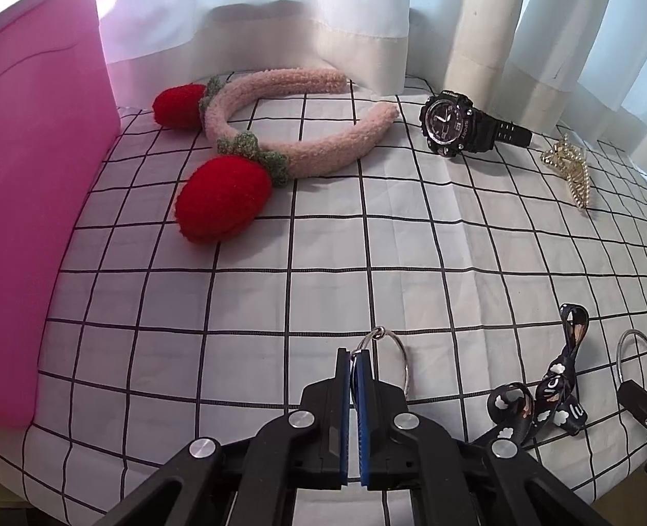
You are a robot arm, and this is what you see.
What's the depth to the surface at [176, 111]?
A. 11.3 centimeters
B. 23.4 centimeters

B

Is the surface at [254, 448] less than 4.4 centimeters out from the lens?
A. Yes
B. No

B

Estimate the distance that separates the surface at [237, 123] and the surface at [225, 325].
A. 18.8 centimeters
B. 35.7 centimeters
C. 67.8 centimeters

A

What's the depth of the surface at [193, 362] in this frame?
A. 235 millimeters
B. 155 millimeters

B

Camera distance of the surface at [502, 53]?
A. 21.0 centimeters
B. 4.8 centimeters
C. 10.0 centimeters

A

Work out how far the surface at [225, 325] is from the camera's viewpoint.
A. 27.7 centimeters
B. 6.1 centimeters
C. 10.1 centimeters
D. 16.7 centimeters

D

